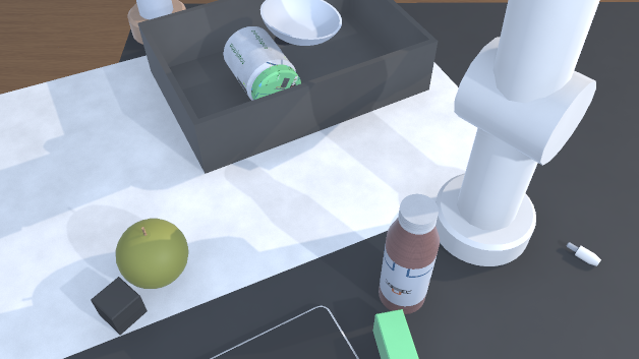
[INFO] farther target (the bowl located at <300, 18>, the bottle located at <409, 254>): the bowl
[INFO] range to the jar located at <258, 63>: 26.7 inches
[INFO] depth reading for point <288, 222>: 24.1 inches
[INFO] depth excess of point <207, 186> over point <89, 349>: 4.7 inches
